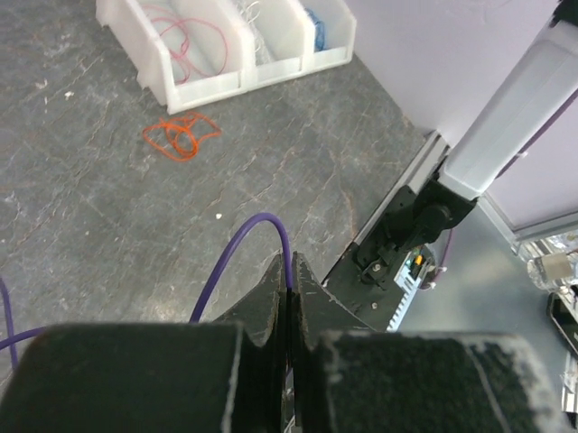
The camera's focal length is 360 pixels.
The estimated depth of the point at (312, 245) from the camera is 47.1cm.
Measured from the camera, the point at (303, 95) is 56.6cm away.
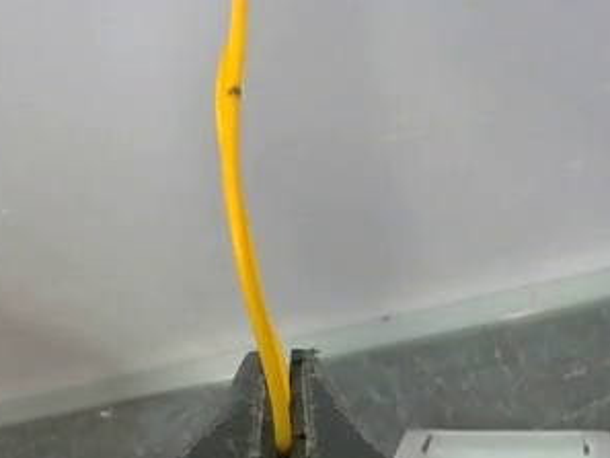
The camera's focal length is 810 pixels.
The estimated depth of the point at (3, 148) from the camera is 41.7cm.
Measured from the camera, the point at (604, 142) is 45.9cm away.
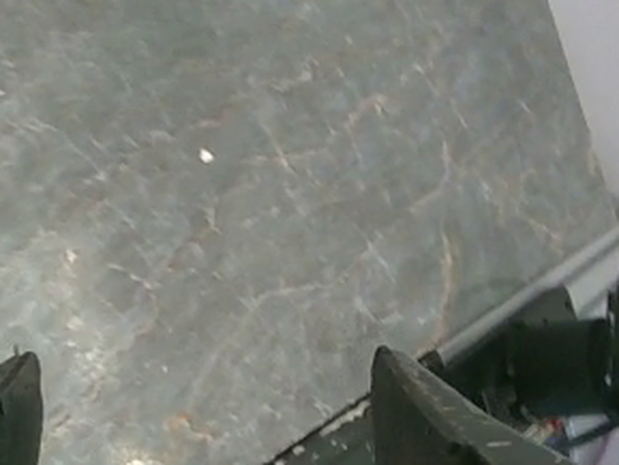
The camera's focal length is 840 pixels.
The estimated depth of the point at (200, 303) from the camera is 39.3cm.
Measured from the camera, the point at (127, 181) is 37.5cm away.
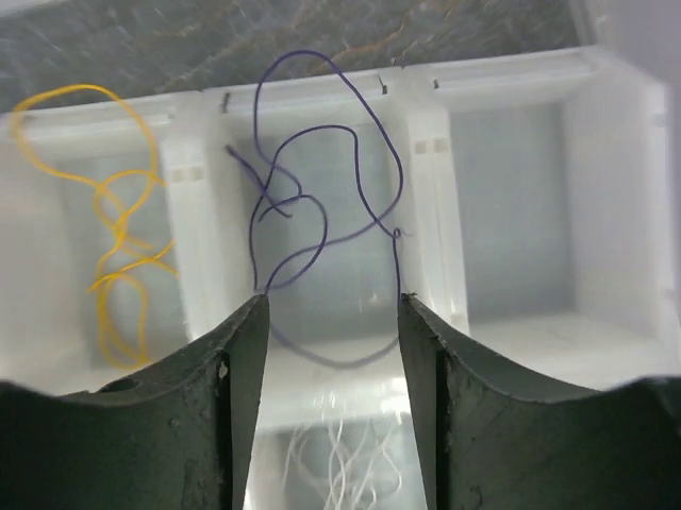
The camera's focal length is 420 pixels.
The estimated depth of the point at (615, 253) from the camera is 24.3cm.
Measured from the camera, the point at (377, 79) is 23.9cm away.
